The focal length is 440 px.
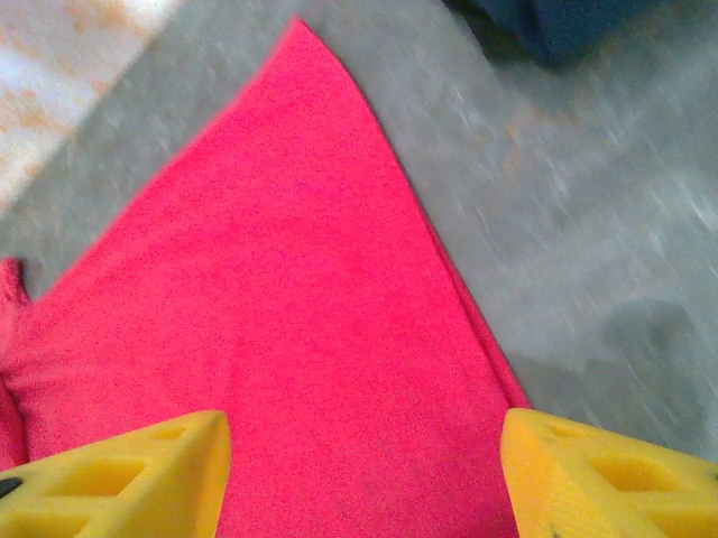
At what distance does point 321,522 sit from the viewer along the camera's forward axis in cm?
21.8

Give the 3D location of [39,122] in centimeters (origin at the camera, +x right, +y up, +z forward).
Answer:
(-31.9, 14.1, 42.8)

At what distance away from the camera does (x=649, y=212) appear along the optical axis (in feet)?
0.54

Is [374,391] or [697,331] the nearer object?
[697,331]

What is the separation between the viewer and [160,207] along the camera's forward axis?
323mm

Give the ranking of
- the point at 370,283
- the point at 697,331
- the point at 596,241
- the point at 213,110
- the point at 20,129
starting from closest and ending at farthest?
the point at 697,331
the point at 596,241
the point at 370,283
the point at 213,110
the point at 20,129

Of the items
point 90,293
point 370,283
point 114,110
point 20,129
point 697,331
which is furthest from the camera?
point 20,129

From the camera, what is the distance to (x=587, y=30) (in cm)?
15.3

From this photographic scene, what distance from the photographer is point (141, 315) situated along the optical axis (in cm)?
32.0

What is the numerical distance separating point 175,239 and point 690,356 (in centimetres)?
29.7

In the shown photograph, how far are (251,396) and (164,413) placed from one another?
3.28 inches

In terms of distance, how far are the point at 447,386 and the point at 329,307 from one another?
74mm

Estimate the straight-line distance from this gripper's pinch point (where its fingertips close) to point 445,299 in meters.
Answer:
0.11

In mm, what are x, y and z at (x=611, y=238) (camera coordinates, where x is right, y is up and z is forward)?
(97, 11, 170)

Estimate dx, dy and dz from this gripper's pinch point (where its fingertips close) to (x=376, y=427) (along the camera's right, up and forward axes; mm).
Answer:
(6, -43, 117)

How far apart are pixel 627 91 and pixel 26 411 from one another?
49.3 centimetres

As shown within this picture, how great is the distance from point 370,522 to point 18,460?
1.072 feet

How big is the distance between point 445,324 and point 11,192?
1.717 ft

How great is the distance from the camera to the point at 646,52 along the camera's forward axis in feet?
0.56

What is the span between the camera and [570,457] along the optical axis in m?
0.07

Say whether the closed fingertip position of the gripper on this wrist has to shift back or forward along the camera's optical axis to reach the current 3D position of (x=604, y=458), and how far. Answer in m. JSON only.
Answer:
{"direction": "back", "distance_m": 0.023}

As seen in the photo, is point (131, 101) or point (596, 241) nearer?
point (596, 241)

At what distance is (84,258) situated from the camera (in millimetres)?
376

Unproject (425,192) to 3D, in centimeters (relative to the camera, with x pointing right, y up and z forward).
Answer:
(3.0, 3.6, 21.5)

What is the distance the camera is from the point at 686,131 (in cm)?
16.2

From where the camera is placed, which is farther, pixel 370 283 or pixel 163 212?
pixel 163 212

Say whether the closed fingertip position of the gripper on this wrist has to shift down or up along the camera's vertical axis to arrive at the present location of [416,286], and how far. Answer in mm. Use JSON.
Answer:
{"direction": "up", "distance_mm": 25}
